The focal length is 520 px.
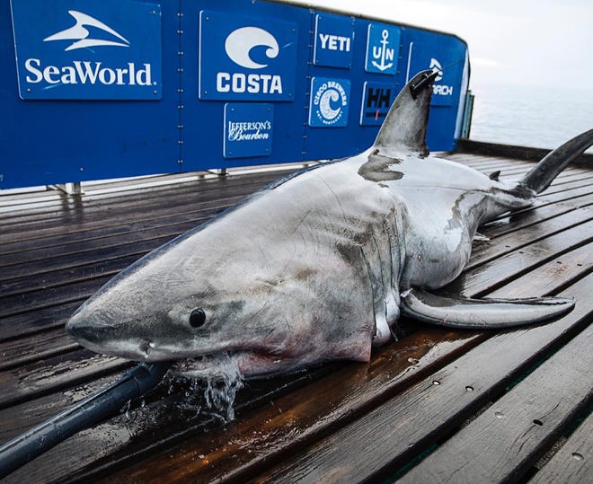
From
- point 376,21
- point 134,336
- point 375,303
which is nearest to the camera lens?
point 134,336

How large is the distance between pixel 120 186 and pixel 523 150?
5272 mm

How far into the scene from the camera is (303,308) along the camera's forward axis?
150cm

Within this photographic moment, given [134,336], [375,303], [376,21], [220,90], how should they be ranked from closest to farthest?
[134,336], [375,303], [220,90], [376,21]

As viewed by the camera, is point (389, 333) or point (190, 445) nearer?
point (190, 445)

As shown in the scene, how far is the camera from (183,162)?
470 cm

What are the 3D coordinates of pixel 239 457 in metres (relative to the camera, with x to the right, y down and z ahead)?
(-0.14, 0.53, 1.29)

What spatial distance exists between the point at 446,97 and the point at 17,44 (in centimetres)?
528

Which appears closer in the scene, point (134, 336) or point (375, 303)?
point (134, 336)

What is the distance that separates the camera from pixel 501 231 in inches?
136

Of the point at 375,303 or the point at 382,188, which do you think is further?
the point at 382,188

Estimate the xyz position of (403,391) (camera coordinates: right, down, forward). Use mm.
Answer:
(331, 463, 1610)

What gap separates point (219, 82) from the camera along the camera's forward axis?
15.4 feet

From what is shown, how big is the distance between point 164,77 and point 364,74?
2.42 m

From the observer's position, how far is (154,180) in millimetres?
4777

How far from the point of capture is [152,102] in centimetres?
435

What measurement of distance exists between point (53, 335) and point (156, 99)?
2.91 m

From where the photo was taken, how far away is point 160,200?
4020mm

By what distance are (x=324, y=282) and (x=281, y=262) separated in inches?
6.3

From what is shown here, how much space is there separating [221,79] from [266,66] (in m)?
0.54

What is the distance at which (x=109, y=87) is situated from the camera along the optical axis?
4.04 meters

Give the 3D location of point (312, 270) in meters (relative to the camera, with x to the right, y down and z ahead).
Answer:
(0.05, 0.09, 1.55)

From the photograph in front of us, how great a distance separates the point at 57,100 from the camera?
3.82 metres
